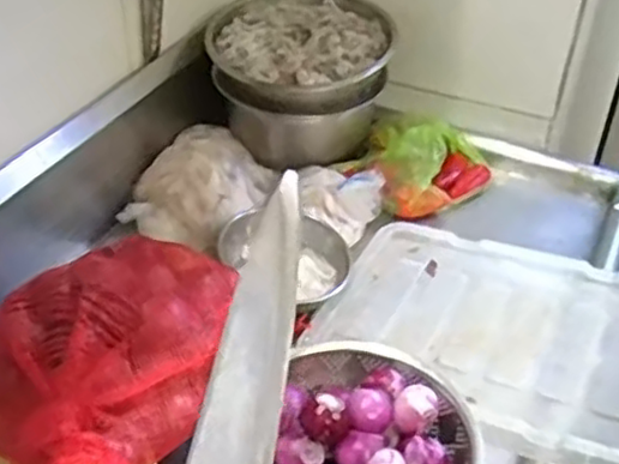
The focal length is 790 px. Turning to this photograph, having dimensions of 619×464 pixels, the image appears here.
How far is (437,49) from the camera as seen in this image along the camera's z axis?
1.25m

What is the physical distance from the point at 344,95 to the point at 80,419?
652 millimetres

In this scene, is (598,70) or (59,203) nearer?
(59,203)

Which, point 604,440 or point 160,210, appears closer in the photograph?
point 604,440

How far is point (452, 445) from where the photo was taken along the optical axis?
0.79 m

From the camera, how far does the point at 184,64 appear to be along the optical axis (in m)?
1.21

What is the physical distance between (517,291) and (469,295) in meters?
0.06

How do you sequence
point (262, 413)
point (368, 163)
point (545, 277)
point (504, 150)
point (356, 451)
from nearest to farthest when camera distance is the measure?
point (262, 413)
point (356, 451)
point (545, 277)
point (368, 163)
point (504, 150)

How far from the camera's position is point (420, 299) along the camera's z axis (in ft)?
3.32

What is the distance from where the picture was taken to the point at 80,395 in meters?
0.70

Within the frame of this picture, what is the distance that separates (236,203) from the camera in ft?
3.50

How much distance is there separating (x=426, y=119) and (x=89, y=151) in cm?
52.0

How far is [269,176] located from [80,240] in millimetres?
288

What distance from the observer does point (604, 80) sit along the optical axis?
1.38 m

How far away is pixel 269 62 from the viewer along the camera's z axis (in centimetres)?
114.1

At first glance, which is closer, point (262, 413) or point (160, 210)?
point (262, 413)

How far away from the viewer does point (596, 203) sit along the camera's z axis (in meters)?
1.19

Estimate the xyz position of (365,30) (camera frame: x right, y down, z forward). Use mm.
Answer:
(84, -303, 1204)

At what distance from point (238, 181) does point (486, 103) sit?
0.44 metres

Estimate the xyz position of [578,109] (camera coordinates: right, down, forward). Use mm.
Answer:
(478, -217, 1430)

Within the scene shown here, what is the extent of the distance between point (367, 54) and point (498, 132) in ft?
0.87

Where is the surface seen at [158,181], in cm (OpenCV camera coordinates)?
(-20.9, -7.0, 109.8)

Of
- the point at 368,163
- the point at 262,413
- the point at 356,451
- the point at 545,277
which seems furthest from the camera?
the point at 368,163
